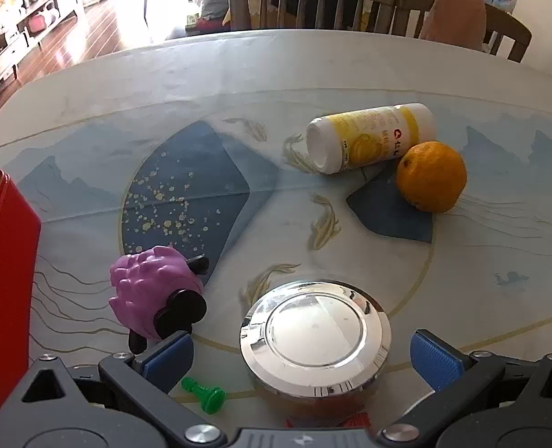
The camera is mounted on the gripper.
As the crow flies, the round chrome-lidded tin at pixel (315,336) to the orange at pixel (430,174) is 15 centimeters.
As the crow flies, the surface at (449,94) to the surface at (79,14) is 437 centimeters.
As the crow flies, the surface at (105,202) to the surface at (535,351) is 35 centimeters.
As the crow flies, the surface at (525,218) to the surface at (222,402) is 29 centimeters.
